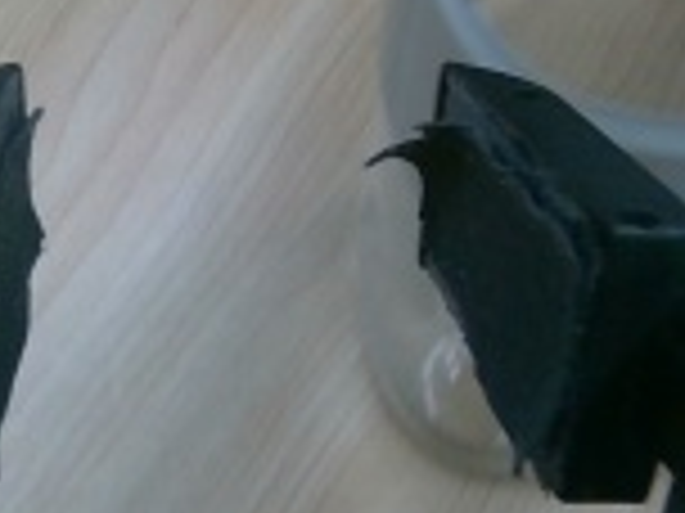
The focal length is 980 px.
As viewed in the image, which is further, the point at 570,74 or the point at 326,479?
the point at 570,74

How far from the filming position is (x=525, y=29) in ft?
0.888

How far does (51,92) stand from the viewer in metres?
0.249

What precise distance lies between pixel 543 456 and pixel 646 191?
25 millimetres

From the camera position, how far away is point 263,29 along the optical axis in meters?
0.266

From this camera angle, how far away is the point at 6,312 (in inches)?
3.51

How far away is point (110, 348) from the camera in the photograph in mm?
211

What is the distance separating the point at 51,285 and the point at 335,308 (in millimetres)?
64

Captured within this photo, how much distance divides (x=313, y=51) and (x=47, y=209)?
0.276 feet

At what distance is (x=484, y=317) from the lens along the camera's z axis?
10.4 cm

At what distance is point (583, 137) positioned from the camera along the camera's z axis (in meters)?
0.098

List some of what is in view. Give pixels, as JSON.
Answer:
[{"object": "grey rim band", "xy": [651, 101]}]

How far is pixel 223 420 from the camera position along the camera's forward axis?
205mm

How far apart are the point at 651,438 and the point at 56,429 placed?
5.51 inches

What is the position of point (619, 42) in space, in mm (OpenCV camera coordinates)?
(71, -57, 270)

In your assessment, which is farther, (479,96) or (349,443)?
(349,443)

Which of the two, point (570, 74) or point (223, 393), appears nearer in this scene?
point (223, 393)

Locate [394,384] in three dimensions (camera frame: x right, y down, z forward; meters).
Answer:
(0.009, 0.026, 0.208)
